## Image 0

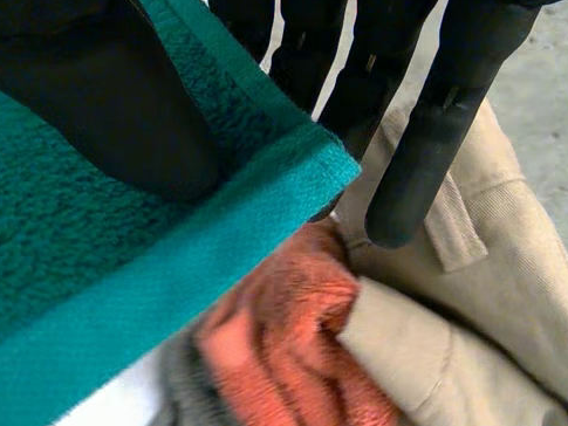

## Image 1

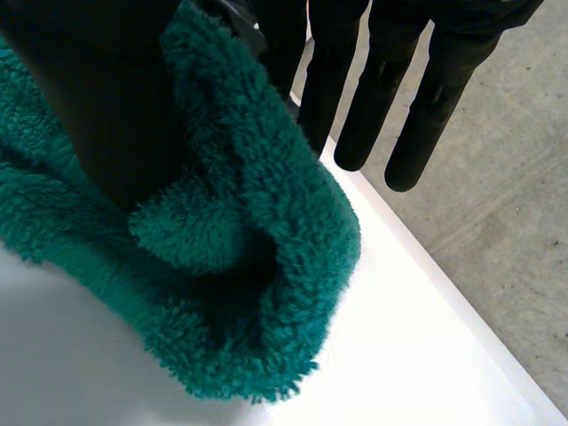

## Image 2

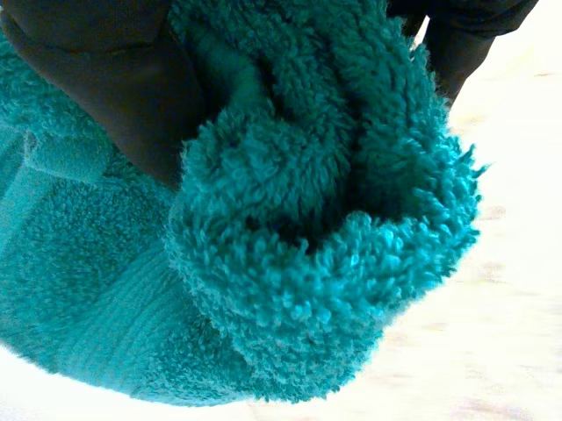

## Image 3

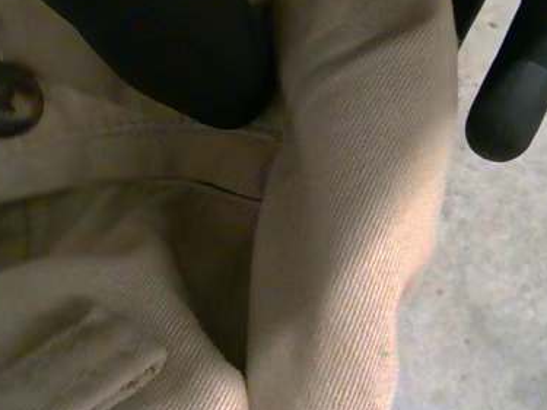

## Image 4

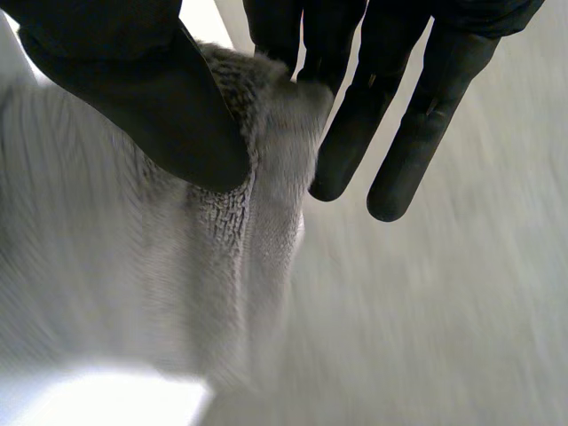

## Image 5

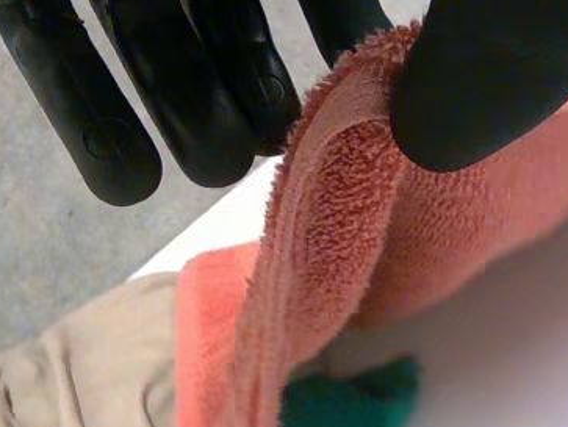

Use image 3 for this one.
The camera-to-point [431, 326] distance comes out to 488 millimetres.
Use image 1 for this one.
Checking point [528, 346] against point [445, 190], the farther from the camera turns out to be point [445, 190].
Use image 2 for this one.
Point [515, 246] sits 469 millimetres from the camera.
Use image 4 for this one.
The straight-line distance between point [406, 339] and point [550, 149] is 415 millimetres.
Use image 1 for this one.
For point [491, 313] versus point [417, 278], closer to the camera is point [417, 278].
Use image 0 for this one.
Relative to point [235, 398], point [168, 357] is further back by 58 millimetres.
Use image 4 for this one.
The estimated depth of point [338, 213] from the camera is 632 millimetres.
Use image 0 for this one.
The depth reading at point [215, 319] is 179 millimetres.
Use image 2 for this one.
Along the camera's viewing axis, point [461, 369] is 436 millimetres out.
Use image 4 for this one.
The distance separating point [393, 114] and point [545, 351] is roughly 498 millimetres.
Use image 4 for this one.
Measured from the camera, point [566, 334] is 591 millimetres away.
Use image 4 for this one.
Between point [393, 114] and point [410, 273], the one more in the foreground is point [393, 114].
